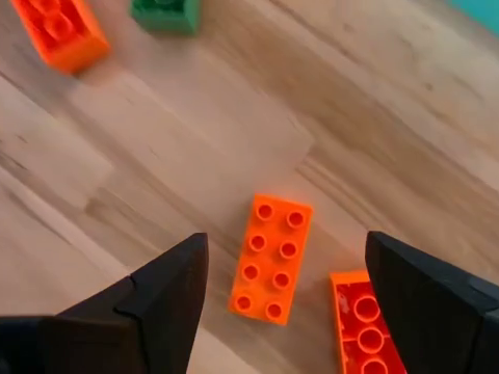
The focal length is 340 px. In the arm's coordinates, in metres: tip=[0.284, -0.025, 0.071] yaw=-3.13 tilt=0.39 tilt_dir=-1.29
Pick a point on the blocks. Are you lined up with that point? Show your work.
Blocks: pixel (271, 259)
Where the gripper would land: (292, 225)
Error right in the image: about -0.010 m
Error up in the image: about -0.018 m
Image right, in the arm's axes = (cos(yaw), sin(yaw)) = (cos(-3.13), sin(-3.13)) = (-1.000, -0.012)
Image up, in the arm's axes = (-sin(yaw), cos(yaw)) = (0.012, -1.000)
Move = error right * image right + error up * image up = -0.010 * (-1.000, -0.012) + (-0.018) * (0.012, -1.000) = (0.010, 0.018) m
New position = tip + move = (0.284, -0.025) + (0.010, 0.018) = (0.294, -0.007) m
Distance to move = sqrt(0.010^2 + 0.018^2) = 0.021 m
Lined up (within 0.02 m)? 0.021 >= 0.02, so no
